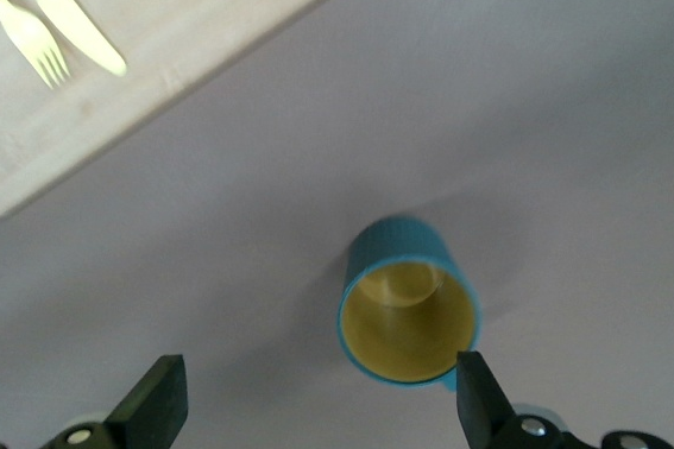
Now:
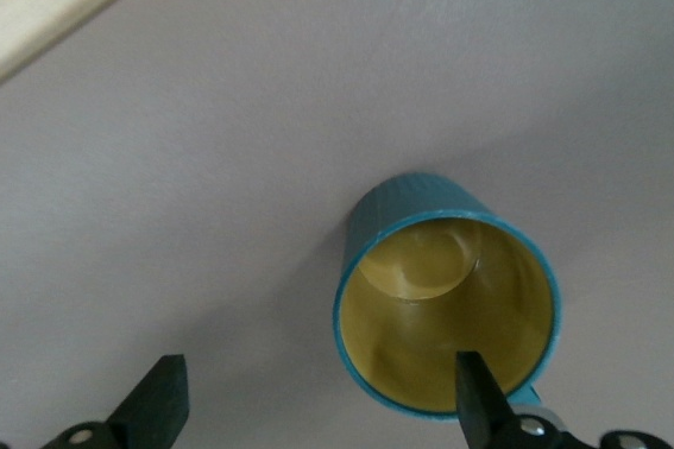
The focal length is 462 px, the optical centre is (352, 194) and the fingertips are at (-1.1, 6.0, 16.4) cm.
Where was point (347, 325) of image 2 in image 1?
[345, 323]
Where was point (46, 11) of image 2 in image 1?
[140, 106]
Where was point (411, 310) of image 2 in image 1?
[393, 314]
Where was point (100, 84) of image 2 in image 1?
[174, 151]
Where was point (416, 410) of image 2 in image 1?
[389, 380]
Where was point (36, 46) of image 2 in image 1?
[131, 128]
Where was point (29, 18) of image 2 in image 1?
[128, 111]
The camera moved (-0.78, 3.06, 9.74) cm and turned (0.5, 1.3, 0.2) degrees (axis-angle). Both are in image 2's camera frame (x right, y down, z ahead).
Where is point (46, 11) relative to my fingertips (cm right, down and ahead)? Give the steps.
Same point in image 1: (140, 106)
Lens distortion: small
Corrected for the turn = (140, 106) rotated by (-0.5, -1.3, -0.2) degrees = (127, 110)
Disparity in y = 110 − 11 = 99 px
Pixels from centre = 110 − 194 = -84 px
Depth = (focal length × move down − pixels from centre × move ahead) / disparity = (462 × 3.06 − (-84) × 9.74) / 99 = (1413.72 − (-818.16)) / 99 = 2231.88 / 99 = 22.5 cm
Right of the camera ≈ -15.1 cm
Down from the camera ≈ -9.1 cm
Offset = (right, down, depth) − fingertips = (-15.1, -9.1, 22.5) − (-1.1, 6.0, 16.4) = (-14.0, -15.1, 6.1) cm
If I closed now, would that point be between the fingertips? no
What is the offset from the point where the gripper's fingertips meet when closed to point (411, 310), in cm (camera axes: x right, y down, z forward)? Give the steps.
Same point in image 1: (393, 314)
Lens distortion: small
Corrected for the turn = (393, 314) rotated by (-0.5, -1.3, -0.2) degrees = (383, 318)
Disparity in x = 383 − 411 = -28 px
Pixels from centre = 383 − 352 = 31 px
Depth = (focal length × move right − pixels from centre × move ahead) / disparity = (462 × (-0.78) − 31 × 9.74) / (-28) = (-360.36 − 301.94) / (-28) = -662.3 / (-28) = 23.7 cm
Right of the camera = (x − centre x) × depth / focal length = (411 − 352) × 23.7 / 462 = 3.0 cm
Down from the camera = (y − centre y) × depth / focal length = (310 − 194) × 23.7 / 462 = 6.0 cm
Offset = (right, down, depth) − fingertips = (3.0, 6.0, 23.7) − (-1.1, 6.0, 16.4) = (4.1, 0.0, 7.3) cm
If I closed now, would that point be between the fingertips? no
